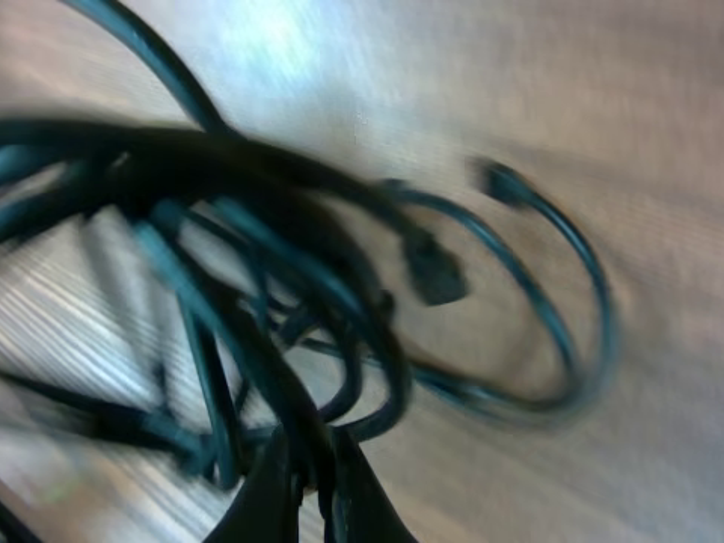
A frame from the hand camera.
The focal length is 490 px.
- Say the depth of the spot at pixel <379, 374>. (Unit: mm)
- 259 mm
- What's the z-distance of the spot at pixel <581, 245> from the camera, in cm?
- 22.4 cm
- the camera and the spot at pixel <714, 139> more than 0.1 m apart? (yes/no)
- yes
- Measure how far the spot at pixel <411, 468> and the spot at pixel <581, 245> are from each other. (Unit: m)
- 0.139 m
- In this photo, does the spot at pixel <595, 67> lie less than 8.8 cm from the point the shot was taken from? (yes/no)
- no
